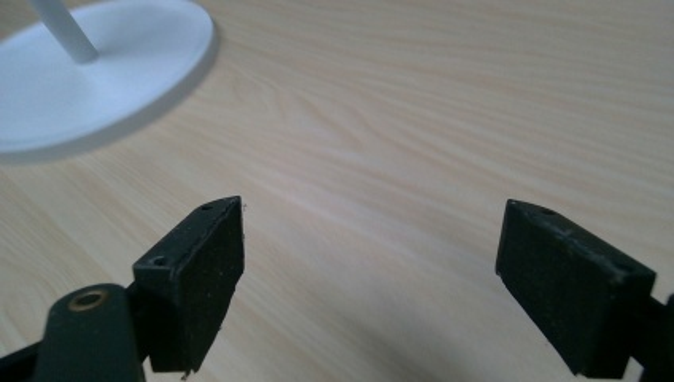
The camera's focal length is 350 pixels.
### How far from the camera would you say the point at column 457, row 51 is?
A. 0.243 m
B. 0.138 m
A

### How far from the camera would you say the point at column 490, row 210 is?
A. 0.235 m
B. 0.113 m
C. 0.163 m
C

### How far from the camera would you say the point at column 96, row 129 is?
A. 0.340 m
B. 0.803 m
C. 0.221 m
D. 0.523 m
C

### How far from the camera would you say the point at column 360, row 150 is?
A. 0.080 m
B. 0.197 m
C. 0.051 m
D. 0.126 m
B

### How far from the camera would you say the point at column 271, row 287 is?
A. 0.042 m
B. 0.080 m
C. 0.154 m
C

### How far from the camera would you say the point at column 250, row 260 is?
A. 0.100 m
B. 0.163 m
B

